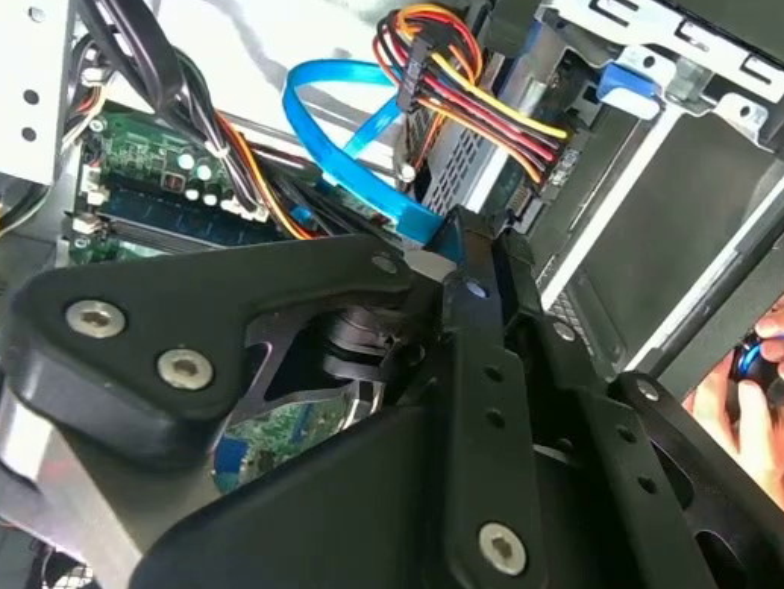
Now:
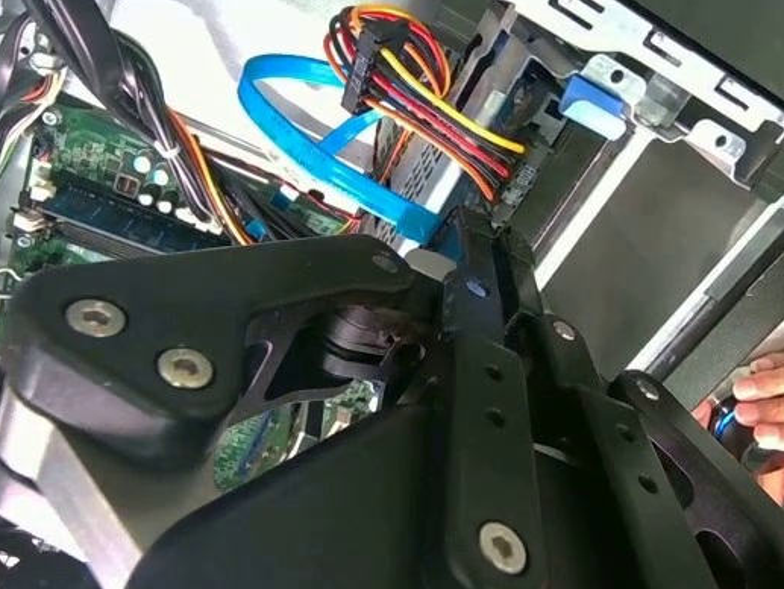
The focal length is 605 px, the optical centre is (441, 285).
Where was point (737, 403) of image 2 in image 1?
[761, 340]
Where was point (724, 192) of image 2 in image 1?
[747, 151]
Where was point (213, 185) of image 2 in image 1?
[261, 178]
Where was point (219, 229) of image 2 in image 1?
[264, 217]
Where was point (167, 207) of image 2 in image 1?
[212, 199]
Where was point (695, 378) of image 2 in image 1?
[728, 327]
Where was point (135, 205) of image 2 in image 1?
[182, 200]
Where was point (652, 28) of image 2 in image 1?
[682, 19]
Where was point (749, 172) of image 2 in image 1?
[771, 134]
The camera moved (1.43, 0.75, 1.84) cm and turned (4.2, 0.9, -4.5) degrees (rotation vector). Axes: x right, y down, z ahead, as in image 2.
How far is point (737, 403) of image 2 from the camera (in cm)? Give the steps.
Same point in image 1: (761, 340)
Lens distortion: small
Without the rotation = (761, 340) rotated by (-4.2, -0.9, 4.5) degrees = (745, 409)
Shift in x = 745 - 737 = 8 px, too small to triangulate
Depth ~ 41.7 cm
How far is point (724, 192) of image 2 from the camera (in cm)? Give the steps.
Same point in image 1: (747, 151)
Lens distortion: small
Without the rotation = (747, 151) rotated by (-4.2, -0.9, 4.5) degrees = (739, 221)
Shift in y = 221 - 192 = 29 px
Pixels from centre = 221 - 285 = -64 px
Depth = (focal length * move down - pixels from centre * move ahead) / shift = (605 * 0.75 - (-64) * 1.84) / 29 = (453.75 - (-117.76)) / 29 = 571.51 / 29 = 19.7 cm
